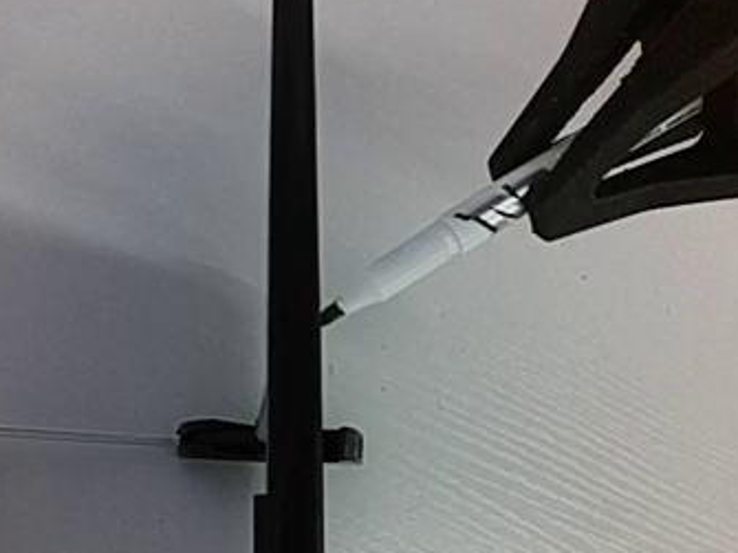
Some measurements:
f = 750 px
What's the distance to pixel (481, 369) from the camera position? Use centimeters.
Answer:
Around 34.4 centimeters.
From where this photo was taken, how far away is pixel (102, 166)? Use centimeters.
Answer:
Around 33.1 centimeters.
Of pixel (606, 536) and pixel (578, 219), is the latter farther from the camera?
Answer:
No.
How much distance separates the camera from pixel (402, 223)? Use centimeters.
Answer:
Around 36.5 centimeters.
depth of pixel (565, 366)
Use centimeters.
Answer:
Around 35.9 centimeters.
